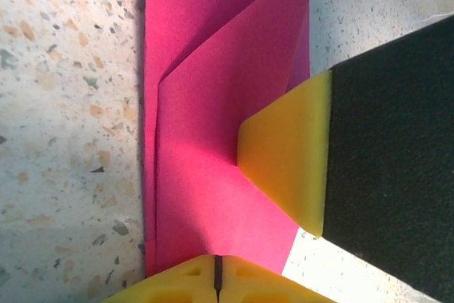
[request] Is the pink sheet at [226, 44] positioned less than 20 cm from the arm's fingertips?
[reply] Yes
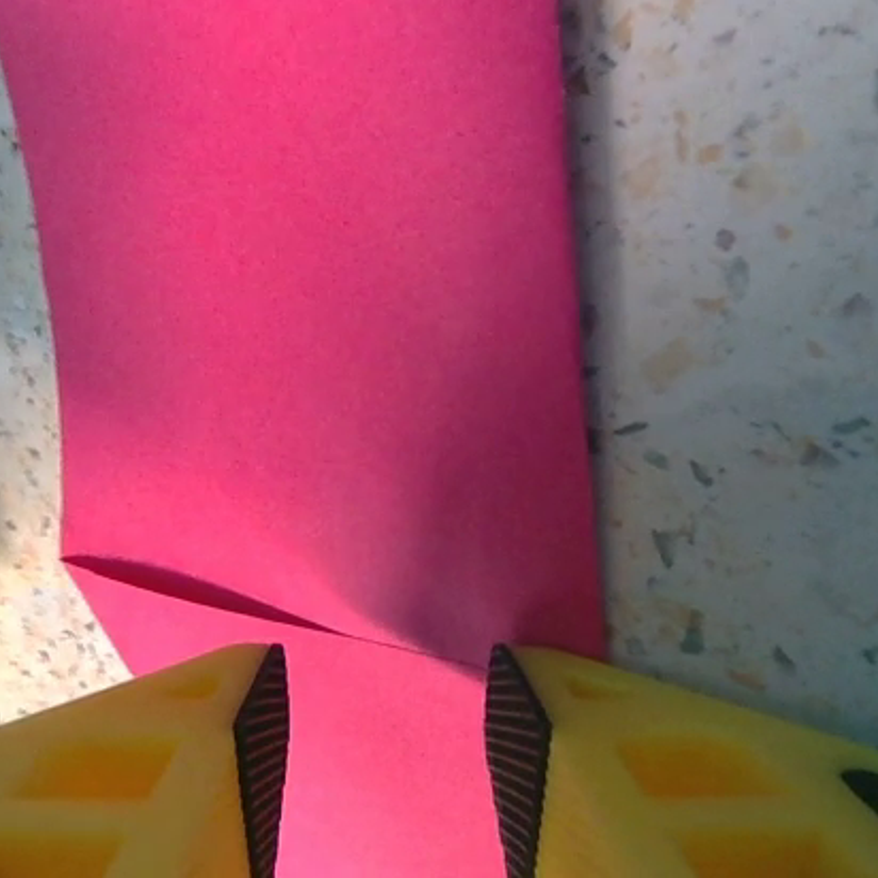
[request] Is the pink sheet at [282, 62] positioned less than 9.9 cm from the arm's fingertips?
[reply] Yes
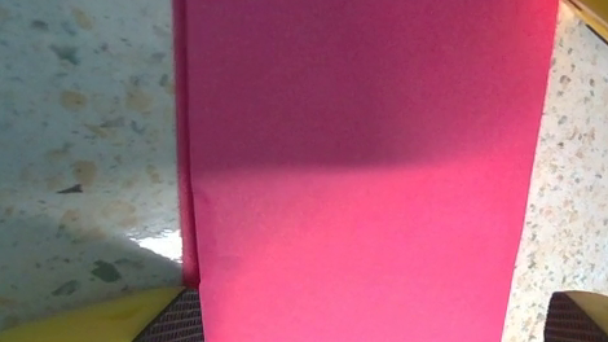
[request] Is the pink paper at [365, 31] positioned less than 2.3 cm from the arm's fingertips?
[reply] No
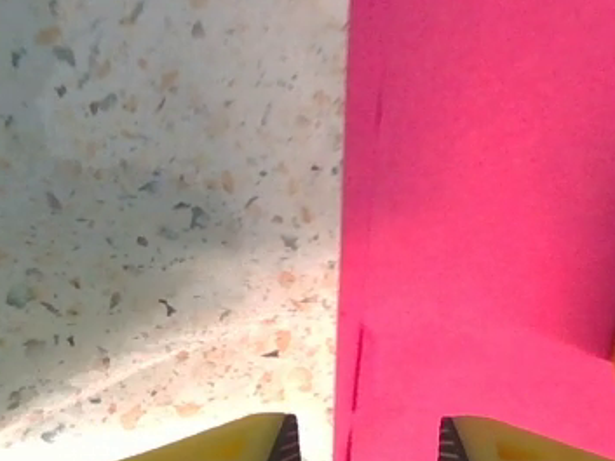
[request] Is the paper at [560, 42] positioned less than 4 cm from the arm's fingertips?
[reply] No
